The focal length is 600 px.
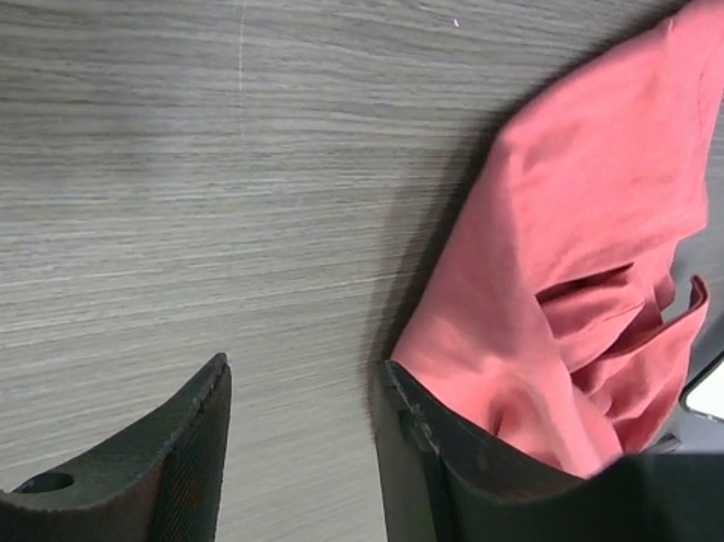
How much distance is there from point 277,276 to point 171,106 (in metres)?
0.080

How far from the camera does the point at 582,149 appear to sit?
0.839 ft

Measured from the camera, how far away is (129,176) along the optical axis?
16.4 centimetres

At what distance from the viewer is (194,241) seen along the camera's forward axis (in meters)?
0.190

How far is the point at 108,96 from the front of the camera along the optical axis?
147mm

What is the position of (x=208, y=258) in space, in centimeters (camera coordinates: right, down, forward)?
(-5.2, -0.4, 19.7)

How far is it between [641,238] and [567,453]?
0.394ft

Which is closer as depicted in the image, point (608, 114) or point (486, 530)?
point (486, 530)

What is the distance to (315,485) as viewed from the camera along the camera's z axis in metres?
0.344

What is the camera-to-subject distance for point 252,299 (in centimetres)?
22.0

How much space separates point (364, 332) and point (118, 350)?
0.111 metres

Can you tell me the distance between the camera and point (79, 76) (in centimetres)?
14.1

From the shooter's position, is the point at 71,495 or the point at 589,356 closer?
the point at 71,495

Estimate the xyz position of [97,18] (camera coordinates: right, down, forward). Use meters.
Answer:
(-0.062, -0.059, 0.135)

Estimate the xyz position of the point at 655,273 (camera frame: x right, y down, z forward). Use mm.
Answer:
(171, 2, 359)

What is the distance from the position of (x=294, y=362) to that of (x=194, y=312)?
0.208 ft

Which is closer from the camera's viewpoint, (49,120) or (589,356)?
(49,120)

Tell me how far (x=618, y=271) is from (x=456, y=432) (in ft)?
0.853

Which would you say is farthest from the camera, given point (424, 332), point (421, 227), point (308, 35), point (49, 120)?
point (424, 332)

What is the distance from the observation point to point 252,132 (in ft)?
0.579

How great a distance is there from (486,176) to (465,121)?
1.04 inches

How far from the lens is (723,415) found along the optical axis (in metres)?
0.600

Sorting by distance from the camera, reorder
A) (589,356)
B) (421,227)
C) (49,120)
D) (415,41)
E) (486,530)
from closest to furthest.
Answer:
1. (486,530)
2. (49,120)
3. (415,41)
4. (421,227)
5. (589,356)
